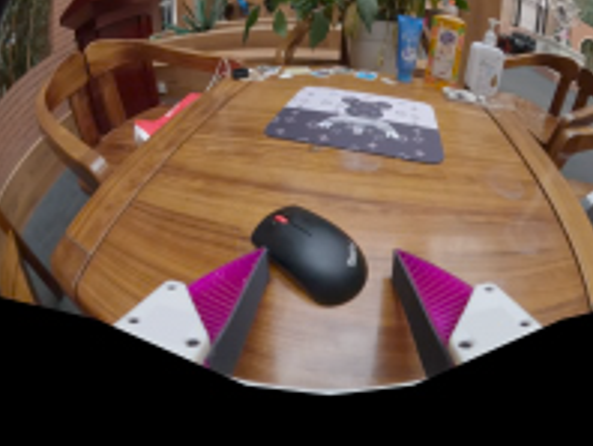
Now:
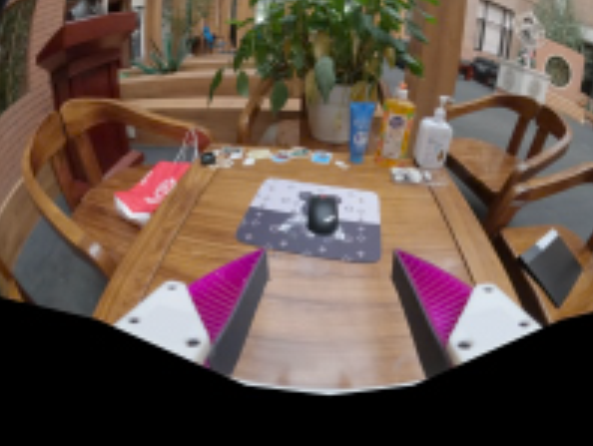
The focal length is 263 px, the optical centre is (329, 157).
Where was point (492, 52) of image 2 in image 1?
[528, 29]
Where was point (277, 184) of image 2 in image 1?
[316, 90]
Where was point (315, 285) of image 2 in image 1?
[364, 181]
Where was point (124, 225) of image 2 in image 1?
hidden
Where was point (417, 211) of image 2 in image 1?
[477, 125]
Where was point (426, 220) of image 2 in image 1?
[488, 134]
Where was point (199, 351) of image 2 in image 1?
on the gripper
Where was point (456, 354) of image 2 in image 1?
on the gripper
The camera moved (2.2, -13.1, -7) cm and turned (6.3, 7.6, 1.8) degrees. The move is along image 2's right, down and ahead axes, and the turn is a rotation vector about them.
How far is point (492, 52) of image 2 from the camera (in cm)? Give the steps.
Same point in image 1: (528, 29)
Lens distortion: too large to triangulate
Depth: about 550.4 cm
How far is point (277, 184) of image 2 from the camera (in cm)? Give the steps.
Same point in image 1: (316, 90)
Lens distortion: small
Corrected for the turn = (316, 90) rotated by (-6.3, -7.6, -1.8) degrees = (280, 120)
Parallax in y = 120 - 184 = -64 px
Pixels from centre = 120 - 157 = -37 px
Depth = (focal length * move down - pixels from centre * move ahead) / parallax = (263 * (-13.1) - (-37) * (-7)) / (-64) = (-3445.3 - 259) / (-64) = -3704.3 / (-64) = 57.9 cm
